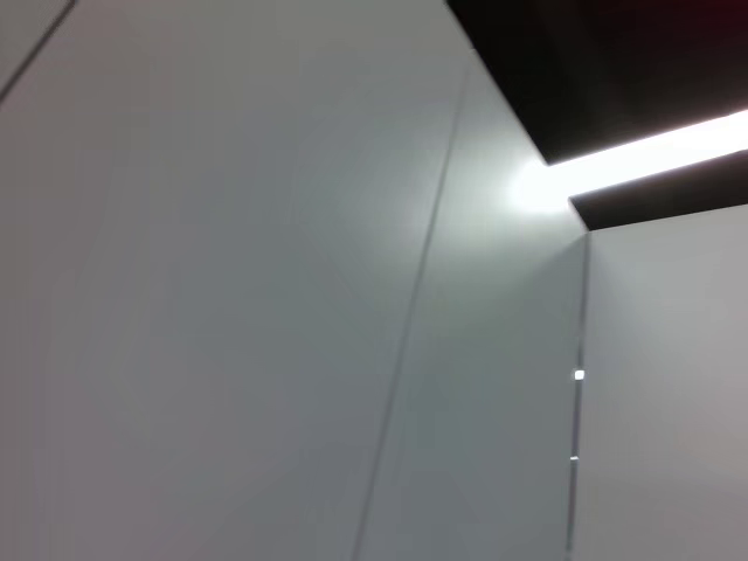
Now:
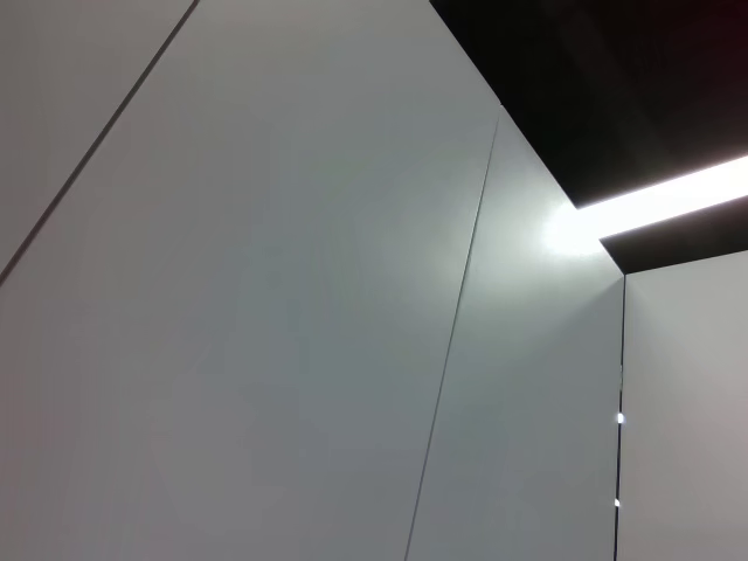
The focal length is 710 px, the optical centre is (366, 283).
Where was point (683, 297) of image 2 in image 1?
[645, 256]
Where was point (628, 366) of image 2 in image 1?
[589, 324]
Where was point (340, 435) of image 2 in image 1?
[300, 390]
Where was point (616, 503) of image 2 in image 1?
[573, 458]
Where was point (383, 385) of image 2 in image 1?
[345, 339]
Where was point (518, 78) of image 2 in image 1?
[486, 32]
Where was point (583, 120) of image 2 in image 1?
[550, 78]
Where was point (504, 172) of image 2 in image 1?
[473, 123]
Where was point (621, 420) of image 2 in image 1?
[579, 376]
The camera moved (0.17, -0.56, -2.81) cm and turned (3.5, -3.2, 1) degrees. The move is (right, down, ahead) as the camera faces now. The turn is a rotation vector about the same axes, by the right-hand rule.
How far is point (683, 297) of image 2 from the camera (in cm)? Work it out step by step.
In image 1: (645, 256)
Lens distortion: small
Corrected for the turn = (645, 256) rotated by (-3.5, 3.2, -1) degrees = (692, 294)
Shift in x = 692 - 683 = 9 px, too small to triangulate
Estimated depth ≈ 109.4 cm
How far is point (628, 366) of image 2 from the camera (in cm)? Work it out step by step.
In image 1: (589, 324)
Lens distortion: small
Corrected for the turn = (589, 324) rotated by (-3.5, 3.2, -1) degrees = (636, 365)
Shift in x = 636 - 628 = 8 px, too small to triangulate
Estimated depth ≈ 109.2 cm
